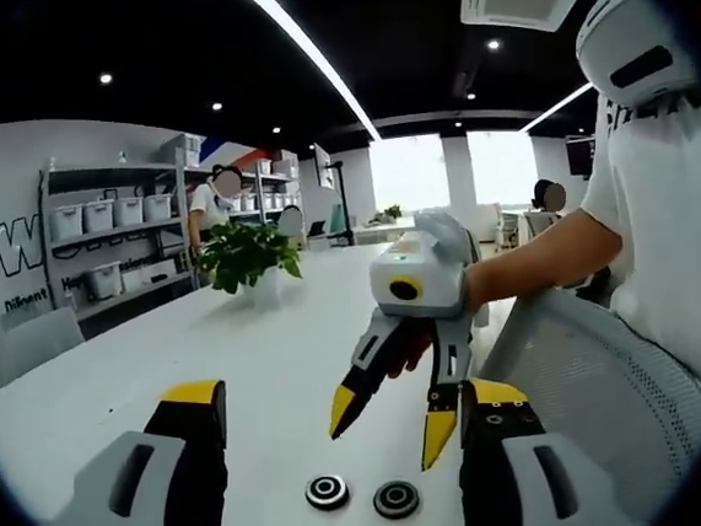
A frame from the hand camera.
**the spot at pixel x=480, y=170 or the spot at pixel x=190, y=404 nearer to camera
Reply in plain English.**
For the spot at pixel x=480, y=170 versus the spot at pixel x=190, y=404, closer to the camera is the spot at pixel x=190, y=404.

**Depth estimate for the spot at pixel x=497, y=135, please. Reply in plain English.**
In this image, the depth of the spot at pixel x=497, y=135 is roughly 476 cm.

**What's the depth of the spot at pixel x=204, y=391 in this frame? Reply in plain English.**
Relative to the camera, the spot at pixel x=204, y=391 sits at a depth of 9 cm.

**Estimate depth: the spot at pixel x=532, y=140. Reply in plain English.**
The distance between the lens and the spot at pixel x=532, y=140 is 450 cm.

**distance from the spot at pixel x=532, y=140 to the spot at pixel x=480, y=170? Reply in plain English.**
Measured in 3D, the distance from the spot at pixel x=532, y=140 to the spot at pixel x=480, y=170 is 166 cm.

